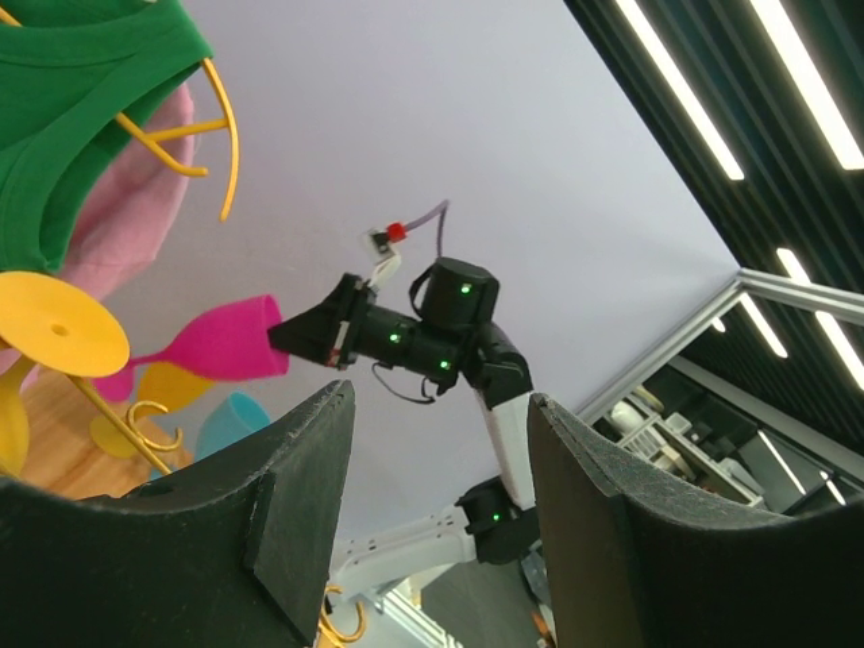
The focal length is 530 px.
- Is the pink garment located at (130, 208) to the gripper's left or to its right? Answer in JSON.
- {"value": "left"}
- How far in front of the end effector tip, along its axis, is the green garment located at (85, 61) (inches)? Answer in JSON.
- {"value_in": 10.5}
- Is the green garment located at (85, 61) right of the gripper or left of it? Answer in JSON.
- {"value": "left"}
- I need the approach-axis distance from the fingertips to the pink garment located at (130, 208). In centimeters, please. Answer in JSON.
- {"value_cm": 24.2}
